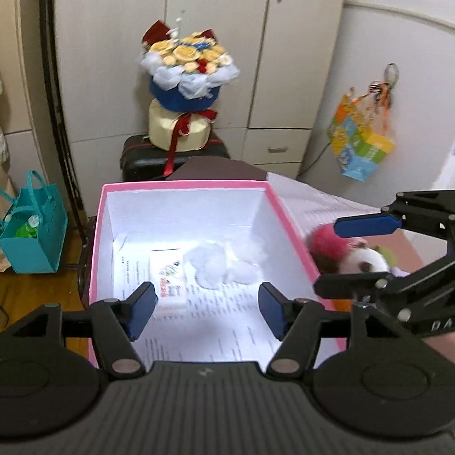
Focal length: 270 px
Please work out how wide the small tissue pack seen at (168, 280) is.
I'd say 4.0 centimetres.
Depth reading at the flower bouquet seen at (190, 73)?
59.2 centimetres.
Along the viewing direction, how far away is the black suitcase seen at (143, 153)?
The camera is 82.6 centimetres from the black suitcase seen at (143, 153).
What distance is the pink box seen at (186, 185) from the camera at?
It's about 32.1 centimetres away.
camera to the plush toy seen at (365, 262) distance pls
Depth: 32.1 centimetres.
